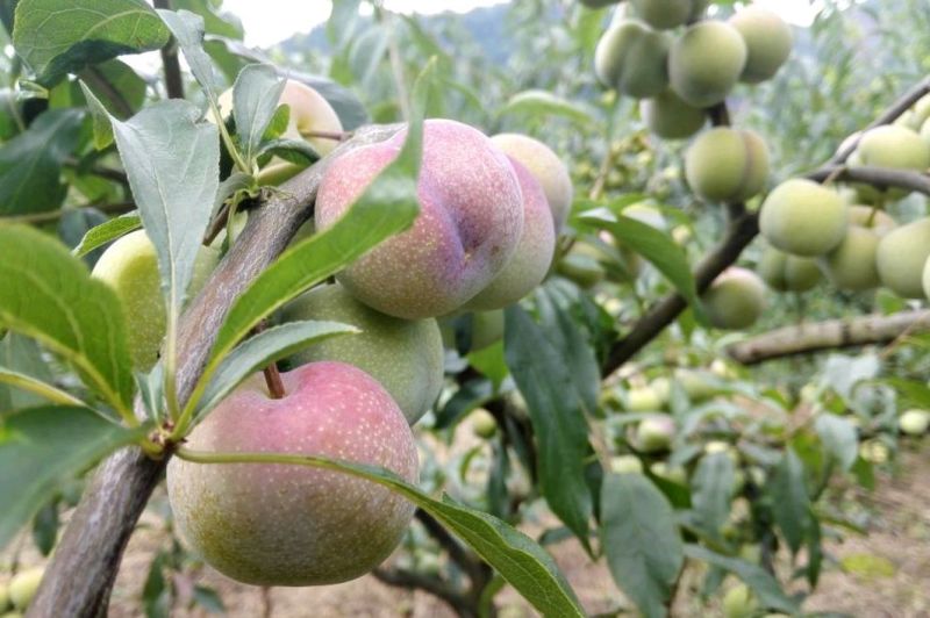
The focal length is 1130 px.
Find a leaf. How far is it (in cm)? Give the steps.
Position in the image: (333, 245)
Opposite edges: (212, 354), (421, 145)
Size in the image = sqrt((421 - 212)^2 + (354 - 145)^2) = 296 px
Real size: about 6.0 cm
Distance = focal length * real size / size in the image = 1130 * 6.0 / 296 = 22.9 cm
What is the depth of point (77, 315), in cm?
22.0
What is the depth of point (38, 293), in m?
0.213
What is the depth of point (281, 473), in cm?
25.8
